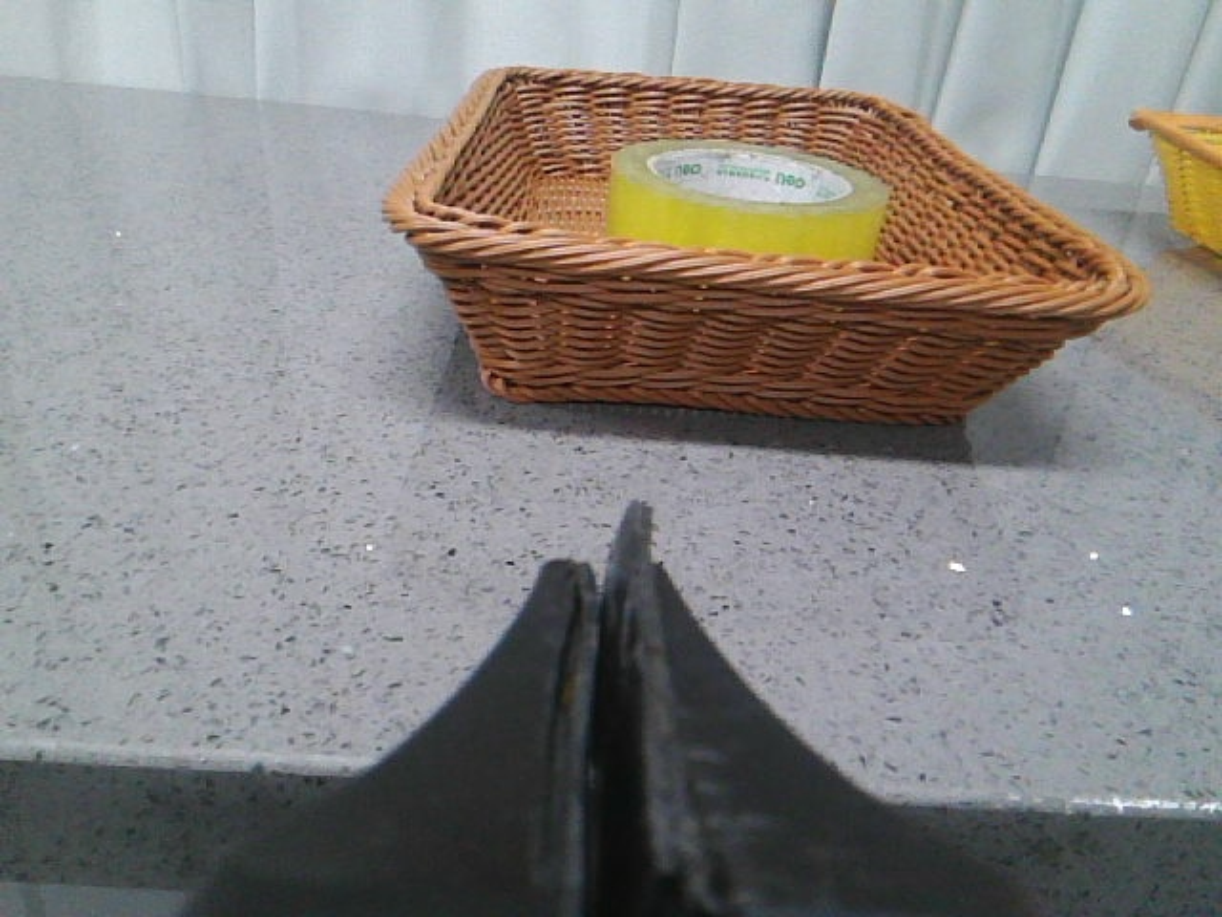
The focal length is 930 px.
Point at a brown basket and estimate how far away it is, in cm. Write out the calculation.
Location: (764, 335)
Edges: (392, 227), (1134, 267)
Span in the image = sqrt((1134 - 392)^2 + (267 - 227)^2) = 743 px
Physical span ≈ 23.4 cm
Depth = focal length * physical span / span in the image = 930 * 23.4 / 743 = 29.3 cm
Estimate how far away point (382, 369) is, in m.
0.339
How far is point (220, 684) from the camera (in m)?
0.199
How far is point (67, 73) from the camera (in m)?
0.732
